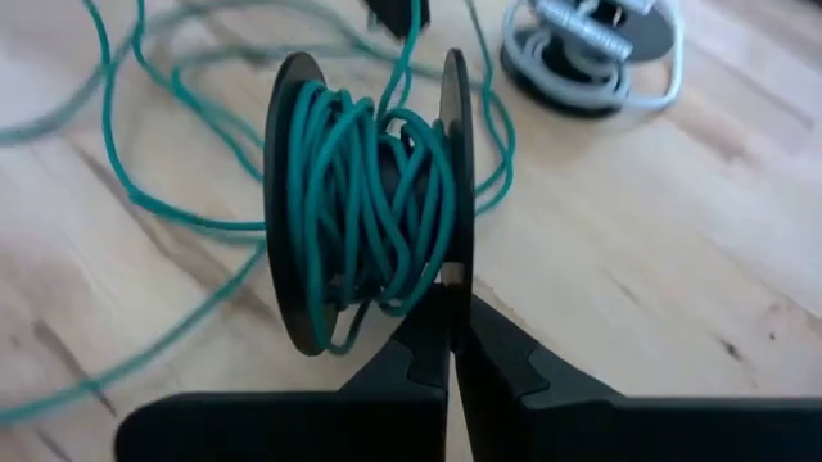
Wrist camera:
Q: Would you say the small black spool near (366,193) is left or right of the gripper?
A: I'm going with left.
